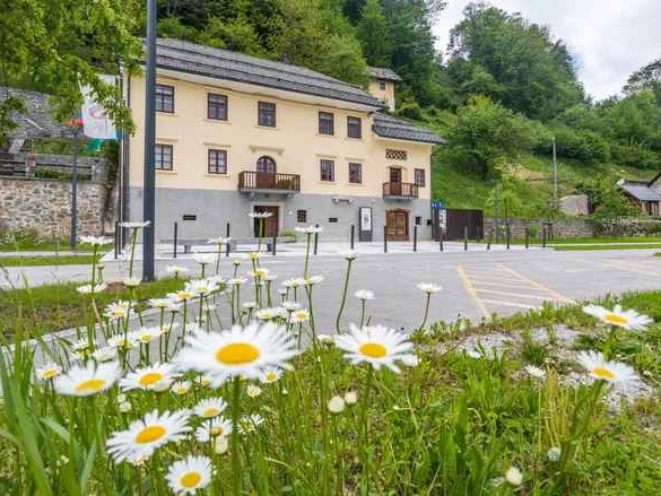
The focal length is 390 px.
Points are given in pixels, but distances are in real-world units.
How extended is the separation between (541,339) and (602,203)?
34.6 m

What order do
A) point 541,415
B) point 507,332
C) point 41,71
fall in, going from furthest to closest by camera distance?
point 41,71 > point 507,332 > point 541,415

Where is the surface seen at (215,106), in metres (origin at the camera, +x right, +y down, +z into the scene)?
(-6.48, -7.97, 22.32)

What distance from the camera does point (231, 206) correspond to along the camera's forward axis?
22.3m

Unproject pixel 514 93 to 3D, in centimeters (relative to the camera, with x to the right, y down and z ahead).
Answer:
(2600, -2184, 5450)

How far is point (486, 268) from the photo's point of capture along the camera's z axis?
918 centimetres

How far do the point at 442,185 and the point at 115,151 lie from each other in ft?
82.5

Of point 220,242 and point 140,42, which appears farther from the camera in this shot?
point 140,42

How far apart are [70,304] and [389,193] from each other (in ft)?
76.2

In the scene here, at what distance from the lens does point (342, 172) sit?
25.7 m

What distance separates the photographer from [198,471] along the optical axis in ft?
2.37

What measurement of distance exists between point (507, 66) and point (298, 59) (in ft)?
116

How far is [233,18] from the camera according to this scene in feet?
115

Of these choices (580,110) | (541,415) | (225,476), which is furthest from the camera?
(580,110)

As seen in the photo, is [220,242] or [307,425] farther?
[220,242]

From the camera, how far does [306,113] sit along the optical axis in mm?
24855

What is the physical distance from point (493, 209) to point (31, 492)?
3209 cm

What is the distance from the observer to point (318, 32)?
3683cm

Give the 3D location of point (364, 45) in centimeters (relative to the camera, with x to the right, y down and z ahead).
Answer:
(421, -2497, 4827)

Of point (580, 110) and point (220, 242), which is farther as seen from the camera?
point (580, 110)

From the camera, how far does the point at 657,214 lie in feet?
140

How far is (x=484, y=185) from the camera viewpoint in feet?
118

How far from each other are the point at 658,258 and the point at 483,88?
48146 millimetres
